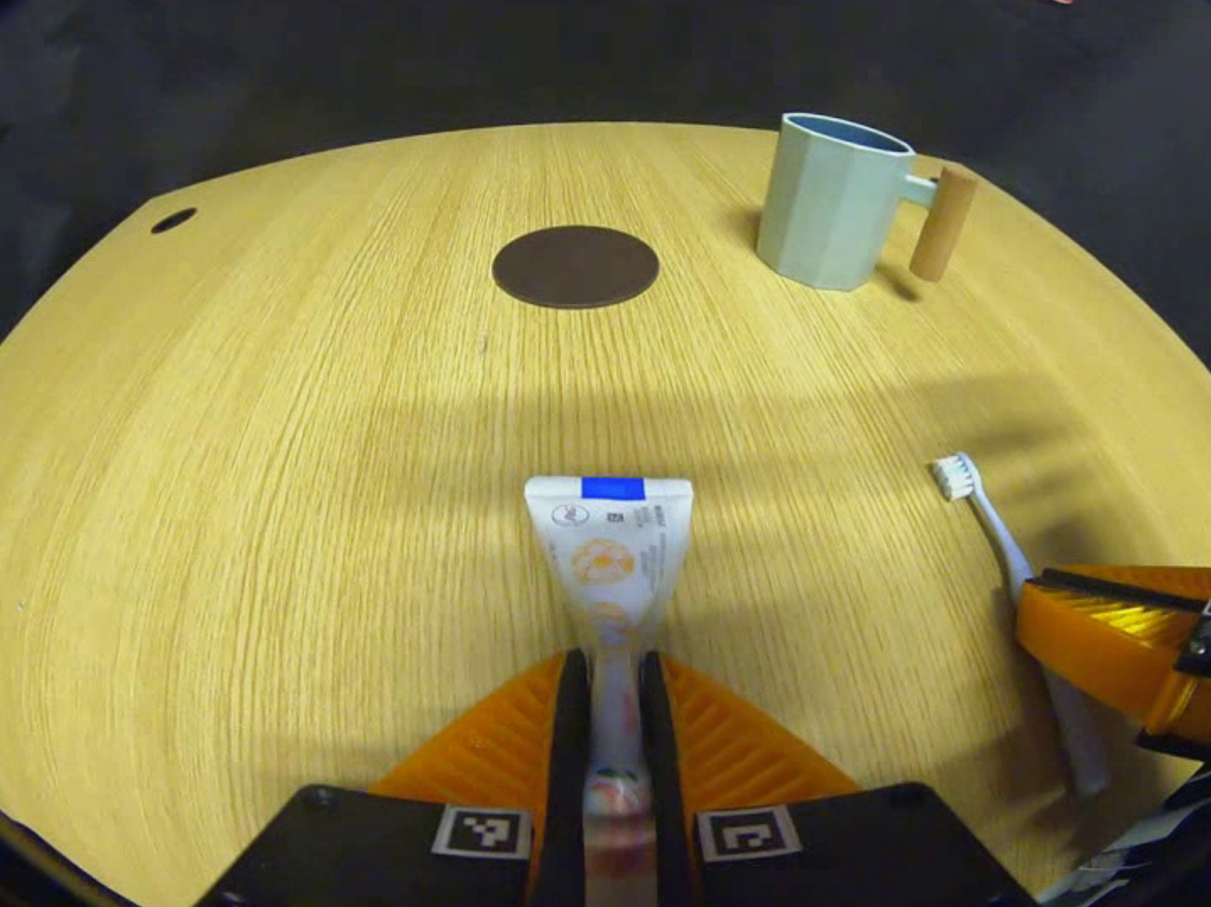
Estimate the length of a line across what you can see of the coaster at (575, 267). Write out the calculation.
Physical size ~ 9.0 cm
Opposite edges: (492, 268), (659, 268)
Apparent size = 659 - 492 = 167 px
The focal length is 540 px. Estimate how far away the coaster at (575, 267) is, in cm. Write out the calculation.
Distance from the camera = focal length * physical size / apparent size = 540 * 9.0 / 167 = 29.1 cm
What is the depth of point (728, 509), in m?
0.178
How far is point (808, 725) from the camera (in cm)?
12.8
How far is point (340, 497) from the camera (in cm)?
17.6
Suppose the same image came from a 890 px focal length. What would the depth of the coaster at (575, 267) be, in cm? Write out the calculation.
Distance from the camera = focal length * physical size / apparent size = 890 * 9.0 / 167 = 48.0 cm
